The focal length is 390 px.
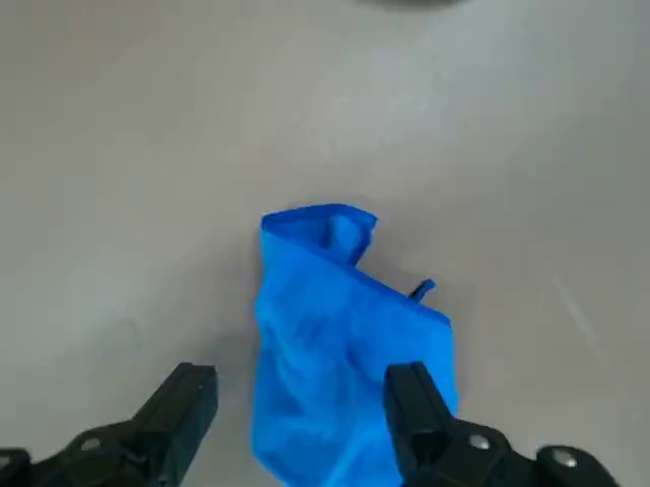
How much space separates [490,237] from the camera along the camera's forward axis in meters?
0.26

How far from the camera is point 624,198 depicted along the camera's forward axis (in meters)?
0.26

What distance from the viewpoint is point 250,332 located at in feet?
0.88

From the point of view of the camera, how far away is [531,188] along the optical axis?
261 millimetres

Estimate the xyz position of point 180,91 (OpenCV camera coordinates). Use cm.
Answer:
(-9.4, -9.9, 24.8)

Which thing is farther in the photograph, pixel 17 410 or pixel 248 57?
pixel 17 410

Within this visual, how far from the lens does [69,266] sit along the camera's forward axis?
26.1 cm

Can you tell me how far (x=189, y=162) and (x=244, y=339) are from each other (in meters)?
0.12

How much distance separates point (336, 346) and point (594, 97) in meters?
0.23

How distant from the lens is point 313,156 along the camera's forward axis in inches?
10.04

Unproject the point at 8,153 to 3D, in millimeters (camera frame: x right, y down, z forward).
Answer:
(-206, -61, 251)

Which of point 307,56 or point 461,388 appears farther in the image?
point 461,388

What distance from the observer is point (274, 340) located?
22.9 centimetres

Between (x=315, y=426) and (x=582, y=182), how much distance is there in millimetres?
234

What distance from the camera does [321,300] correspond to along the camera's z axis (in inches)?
9.00

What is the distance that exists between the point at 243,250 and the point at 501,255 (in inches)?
6.86

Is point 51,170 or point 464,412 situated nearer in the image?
point 51,170

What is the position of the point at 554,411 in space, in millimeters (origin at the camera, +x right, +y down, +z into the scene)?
(164, 119, 282)

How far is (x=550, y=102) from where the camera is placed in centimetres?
25.4

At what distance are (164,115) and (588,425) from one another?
367 mm

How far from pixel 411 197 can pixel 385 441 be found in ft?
0.51
